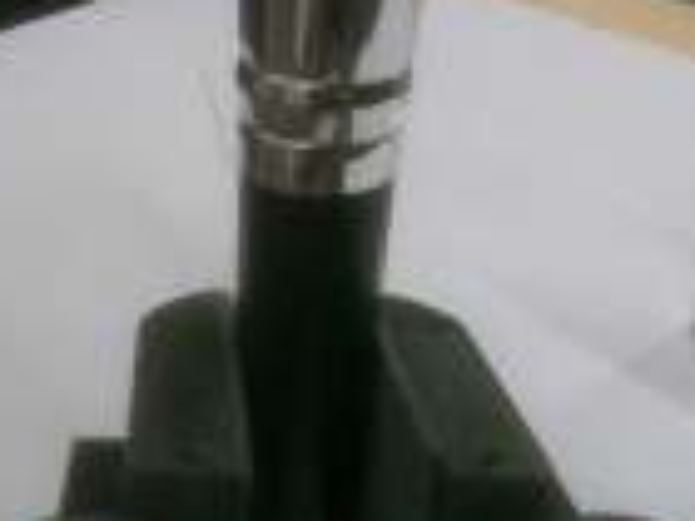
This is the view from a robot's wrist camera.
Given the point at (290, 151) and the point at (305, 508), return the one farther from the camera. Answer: the point at (305, 508)
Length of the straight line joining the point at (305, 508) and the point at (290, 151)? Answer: 3.5 centimeters
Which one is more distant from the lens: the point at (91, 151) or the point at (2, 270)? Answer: the point at (91, 151)
